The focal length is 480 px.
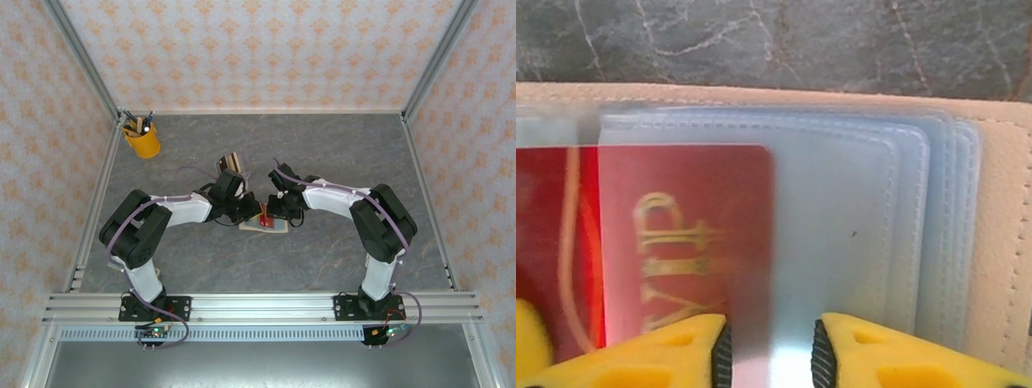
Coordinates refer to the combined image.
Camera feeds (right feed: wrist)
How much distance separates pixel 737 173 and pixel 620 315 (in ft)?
0.123

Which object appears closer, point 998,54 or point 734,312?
point 998,54

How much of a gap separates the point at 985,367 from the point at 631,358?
0.168 feet

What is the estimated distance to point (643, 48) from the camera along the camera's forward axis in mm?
94

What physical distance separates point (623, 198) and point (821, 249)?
3.8 cm

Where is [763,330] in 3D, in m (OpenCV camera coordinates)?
(-0.002, 0.026, 0.096)

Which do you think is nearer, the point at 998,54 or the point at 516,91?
the point at 998,54

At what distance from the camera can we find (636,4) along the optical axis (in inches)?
3.58

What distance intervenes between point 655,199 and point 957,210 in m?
0.053

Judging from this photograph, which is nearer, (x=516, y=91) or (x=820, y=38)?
(x=820, y=38)

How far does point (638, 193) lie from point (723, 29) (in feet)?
0.113

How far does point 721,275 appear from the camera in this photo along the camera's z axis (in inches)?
3.65

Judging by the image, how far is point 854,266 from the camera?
87mm

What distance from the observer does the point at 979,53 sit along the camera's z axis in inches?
2.92

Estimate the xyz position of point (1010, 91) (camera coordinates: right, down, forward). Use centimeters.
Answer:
(3.7, -1.6, 7.5)

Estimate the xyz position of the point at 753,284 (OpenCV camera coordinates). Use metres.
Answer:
(-0.004, 0.017, 0.093)

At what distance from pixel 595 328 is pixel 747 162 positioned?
4.6cm

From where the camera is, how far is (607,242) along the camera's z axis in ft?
0.304

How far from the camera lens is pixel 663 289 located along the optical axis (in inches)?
3.72

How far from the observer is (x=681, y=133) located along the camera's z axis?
0.291 ft

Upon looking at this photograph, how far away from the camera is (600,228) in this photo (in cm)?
9.2
